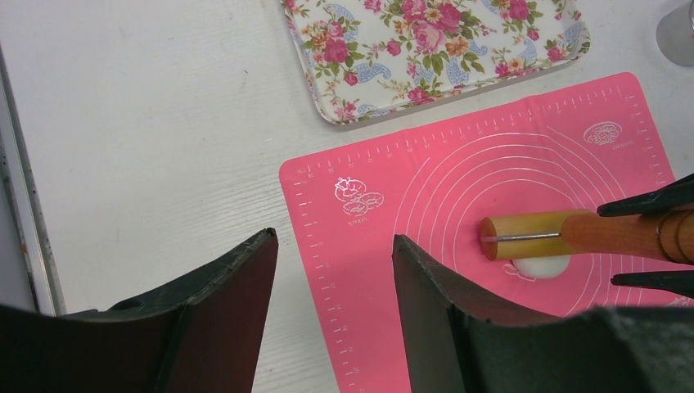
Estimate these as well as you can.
Would pushing the wooden rolling pin toward the gripper mean moving it rightward in the camera's view?
a) yes b) no
Answer:
b)
To spot the wooden rolling pin near the end of an edge-to-edge sweep of the photo, should the sweep begin at the right or left edge?
a) right b) left
Answer:
b)
